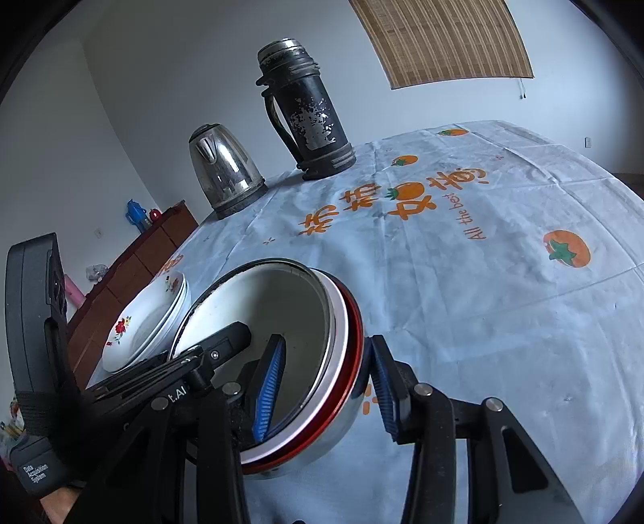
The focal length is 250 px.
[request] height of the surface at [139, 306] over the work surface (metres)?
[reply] 0.035m.
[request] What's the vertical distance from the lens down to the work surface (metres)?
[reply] 0.142m.
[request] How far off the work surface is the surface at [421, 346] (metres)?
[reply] 0.000m.
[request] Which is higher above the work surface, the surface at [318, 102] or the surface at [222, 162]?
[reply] The surface at [318, 102].
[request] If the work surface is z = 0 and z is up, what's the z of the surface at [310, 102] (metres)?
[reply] 0.165m.
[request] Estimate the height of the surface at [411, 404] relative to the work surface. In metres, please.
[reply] 0.060m.
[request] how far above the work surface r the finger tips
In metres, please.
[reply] 0.040m.
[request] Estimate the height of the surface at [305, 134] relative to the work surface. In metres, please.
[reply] 0.103m.
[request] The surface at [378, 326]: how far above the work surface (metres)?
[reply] 0.000m.
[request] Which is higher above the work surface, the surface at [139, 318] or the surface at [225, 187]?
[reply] The surface at [225, 187].
